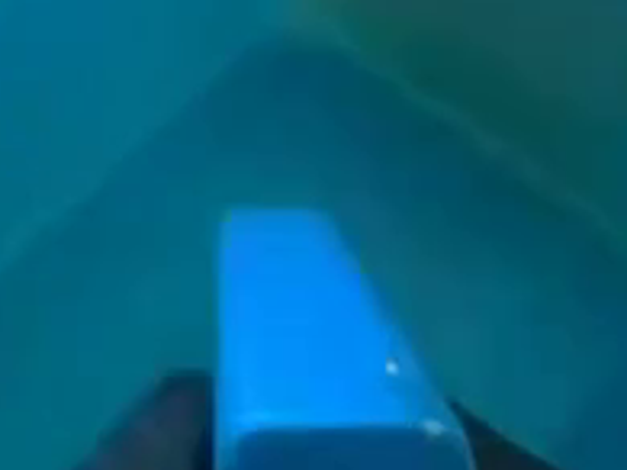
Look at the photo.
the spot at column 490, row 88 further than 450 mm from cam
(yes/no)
no

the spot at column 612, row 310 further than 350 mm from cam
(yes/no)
no

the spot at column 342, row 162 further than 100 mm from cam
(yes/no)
yes

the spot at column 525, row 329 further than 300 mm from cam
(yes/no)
no

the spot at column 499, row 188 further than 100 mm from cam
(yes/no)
yes

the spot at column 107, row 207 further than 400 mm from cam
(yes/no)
no

